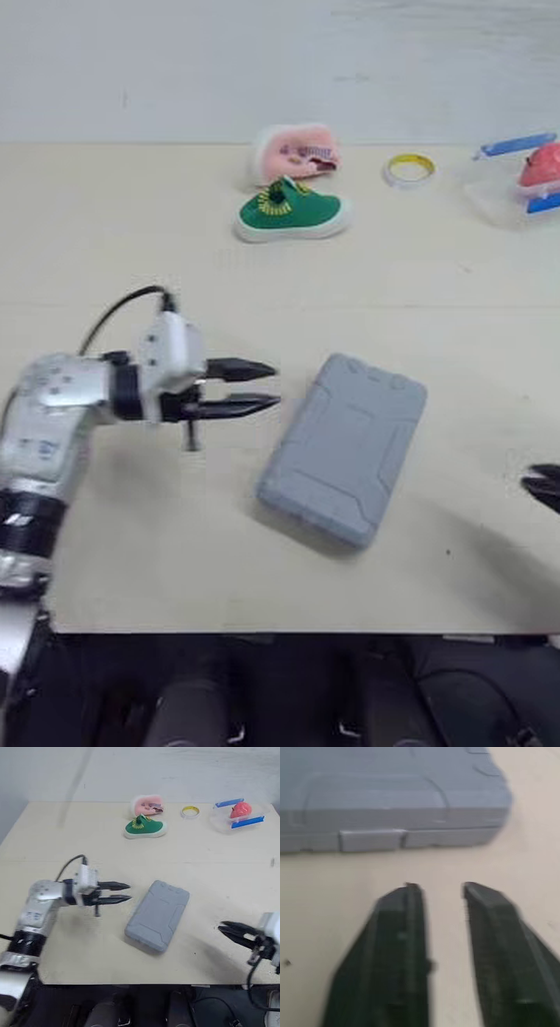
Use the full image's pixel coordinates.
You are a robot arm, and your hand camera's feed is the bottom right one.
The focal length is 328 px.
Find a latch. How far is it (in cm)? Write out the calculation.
Pixel: (373, 839)
Opposite edges: (339, 841), (402, 839)
Size in pixels = √((402 − 339)² + (841 − 839)²) = 63 px
Actual size ≈ 3.6 cm
Depth = focal length × actual size ÷ size in pixels = 328 × 3.6 ÷ 63 = 18.7 cm
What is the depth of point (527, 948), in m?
0.07
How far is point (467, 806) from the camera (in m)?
0.19
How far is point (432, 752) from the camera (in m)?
0.21
